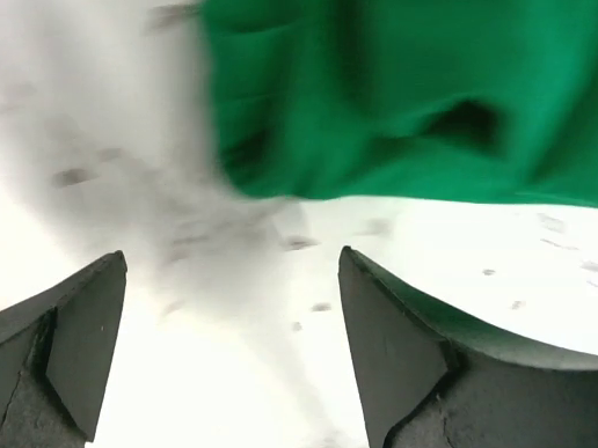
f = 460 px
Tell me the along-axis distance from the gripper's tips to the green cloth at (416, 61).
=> 3.6 centimeters
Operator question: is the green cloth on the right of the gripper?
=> yes
